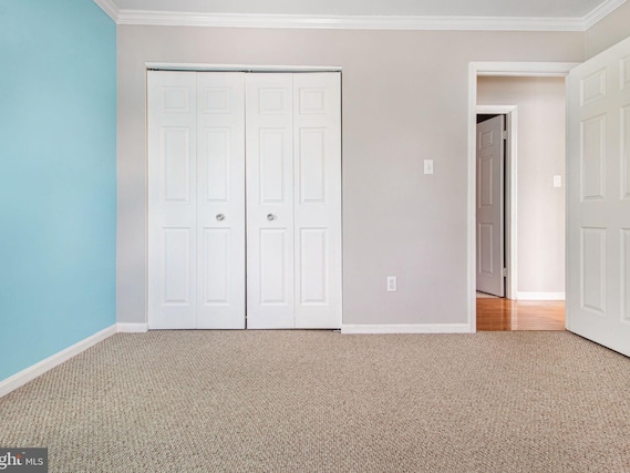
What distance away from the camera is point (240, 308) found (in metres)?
3.06

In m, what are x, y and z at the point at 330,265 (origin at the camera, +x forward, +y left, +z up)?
(3.04, -0.13, -0.23)

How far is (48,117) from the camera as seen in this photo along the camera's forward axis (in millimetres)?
2263

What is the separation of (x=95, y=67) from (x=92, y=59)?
0.05 meters

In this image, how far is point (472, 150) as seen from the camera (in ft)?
9.65

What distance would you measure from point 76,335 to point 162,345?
534 millimetres

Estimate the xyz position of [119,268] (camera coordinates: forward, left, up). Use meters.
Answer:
(3.01, 1.55, -0.25)

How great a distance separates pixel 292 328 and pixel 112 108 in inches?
87.5

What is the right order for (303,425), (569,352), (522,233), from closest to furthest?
1. (303,425)
2. (569,352)
3. (522,233)

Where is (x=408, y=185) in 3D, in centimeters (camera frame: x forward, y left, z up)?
(297, -74, 41)

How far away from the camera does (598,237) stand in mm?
2617

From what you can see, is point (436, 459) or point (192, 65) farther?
point (192, 65)

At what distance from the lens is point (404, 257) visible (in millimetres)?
2982

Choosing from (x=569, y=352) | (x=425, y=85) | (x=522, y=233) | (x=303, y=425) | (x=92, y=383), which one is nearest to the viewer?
(x=303, y=425)

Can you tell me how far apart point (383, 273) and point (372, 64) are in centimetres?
166

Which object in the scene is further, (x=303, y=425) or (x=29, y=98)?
(x=29, y=98)

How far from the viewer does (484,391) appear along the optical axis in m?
1.90

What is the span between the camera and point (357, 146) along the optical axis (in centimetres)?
296

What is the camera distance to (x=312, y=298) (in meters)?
3.05

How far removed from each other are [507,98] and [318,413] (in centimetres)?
403

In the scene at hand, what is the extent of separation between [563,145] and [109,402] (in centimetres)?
481

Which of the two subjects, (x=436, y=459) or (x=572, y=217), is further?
(x=572, y=217)

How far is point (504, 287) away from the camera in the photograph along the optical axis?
14.0 feet
